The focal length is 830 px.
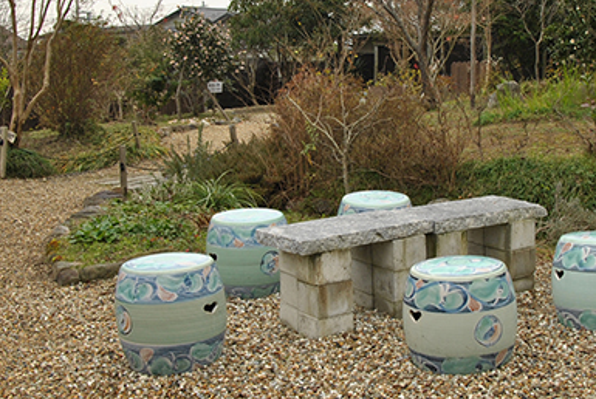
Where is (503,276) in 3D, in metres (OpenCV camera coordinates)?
(0.88, 0.33, 3.51)

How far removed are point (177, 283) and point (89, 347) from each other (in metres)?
0.82

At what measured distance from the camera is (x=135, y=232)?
244 inches

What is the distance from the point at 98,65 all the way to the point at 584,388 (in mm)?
10145

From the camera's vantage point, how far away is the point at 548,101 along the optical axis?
927 centimetres

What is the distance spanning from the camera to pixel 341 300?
13.5ft

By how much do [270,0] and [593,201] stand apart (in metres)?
15.2

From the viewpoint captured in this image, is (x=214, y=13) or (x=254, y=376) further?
(x=214, y=13)

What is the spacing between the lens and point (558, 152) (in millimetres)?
7172

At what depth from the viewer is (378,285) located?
4.42 meters

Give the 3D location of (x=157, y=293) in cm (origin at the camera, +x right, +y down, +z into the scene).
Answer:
(-62, 41, 368)

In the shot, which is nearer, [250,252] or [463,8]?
[250,252]

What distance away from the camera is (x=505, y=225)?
4.54 meters

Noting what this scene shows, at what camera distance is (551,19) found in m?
15.3

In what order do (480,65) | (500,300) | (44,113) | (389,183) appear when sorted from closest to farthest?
1. (500,300)
2. (389,183)
3. (44,113)
4. (480,65)

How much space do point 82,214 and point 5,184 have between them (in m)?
3.06

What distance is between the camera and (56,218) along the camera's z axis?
25.3 feet

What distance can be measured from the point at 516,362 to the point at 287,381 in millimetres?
1015

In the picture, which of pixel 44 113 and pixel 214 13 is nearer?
pixel 44 113

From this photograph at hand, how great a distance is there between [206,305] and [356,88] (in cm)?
411

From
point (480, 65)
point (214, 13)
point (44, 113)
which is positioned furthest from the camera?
point (214, 13)

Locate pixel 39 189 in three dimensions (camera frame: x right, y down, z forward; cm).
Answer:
(-292, -12, 951)

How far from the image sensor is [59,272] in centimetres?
552
